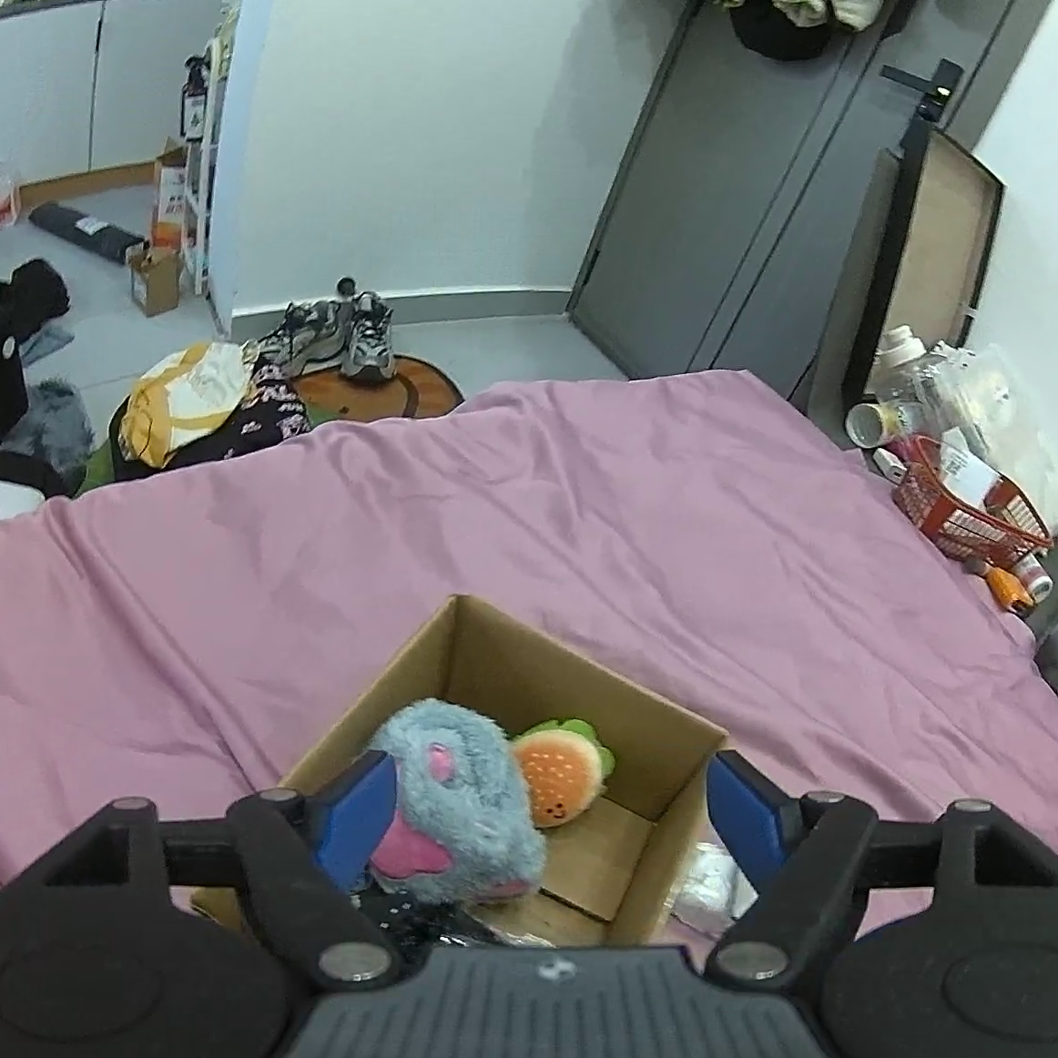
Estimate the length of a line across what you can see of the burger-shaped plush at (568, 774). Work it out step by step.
True size ≈ 4.8 cm
Edges: (553, 721), (580, 813)
Size in the image = √((580 − 553)² + (813 − 721)²) = 96 px
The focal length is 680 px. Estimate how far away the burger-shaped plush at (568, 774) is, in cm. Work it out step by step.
Depth = focal length × true size ÷ size in the image = 680 × 4.8 ÷ 96 = 34.0 cm
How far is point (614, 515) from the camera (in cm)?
51.6
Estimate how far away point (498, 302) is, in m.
1.544
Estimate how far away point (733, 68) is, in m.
1.055
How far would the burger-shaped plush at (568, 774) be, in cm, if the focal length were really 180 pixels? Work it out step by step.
Depth = focal length × true size ÷ size in the image = 180 × 4.8 ÷ 96 = 9.0 cm
